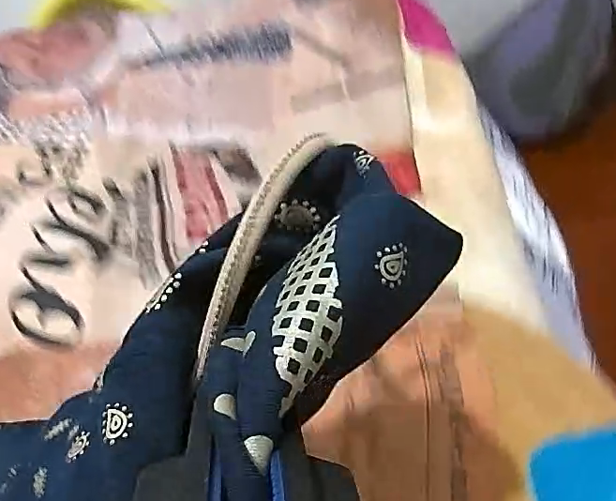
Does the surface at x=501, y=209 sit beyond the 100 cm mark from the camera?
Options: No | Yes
No
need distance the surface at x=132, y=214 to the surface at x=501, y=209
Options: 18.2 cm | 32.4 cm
32.4 cm
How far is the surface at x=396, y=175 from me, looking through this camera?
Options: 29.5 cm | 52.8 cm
52.8 cm
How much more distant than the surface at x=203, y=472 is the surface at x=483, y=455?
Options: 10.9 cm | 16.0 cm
16.0 cm
